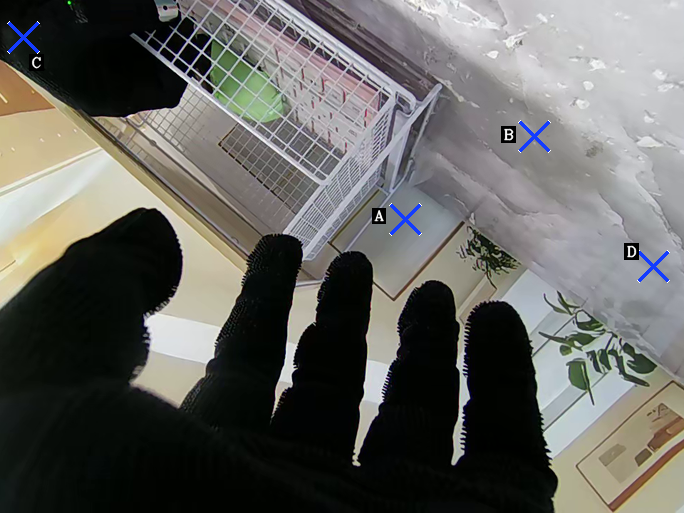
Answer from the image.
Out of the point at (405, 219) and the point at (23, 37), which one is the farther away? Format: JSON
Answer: {"value": "point at (405, 219)"}
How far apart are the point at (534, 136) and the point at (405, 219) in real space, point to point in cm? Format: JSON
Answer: {"value_cm": 27.9}
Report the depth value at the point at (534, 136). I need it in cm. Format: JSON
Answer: {"value_cm": 25.2}
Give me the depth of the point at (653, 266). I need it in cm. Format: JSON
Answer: {"value_cm": 28.8}
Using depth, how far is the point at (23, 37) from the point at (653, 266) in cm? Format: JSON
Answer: {"value_cm": 43.6}
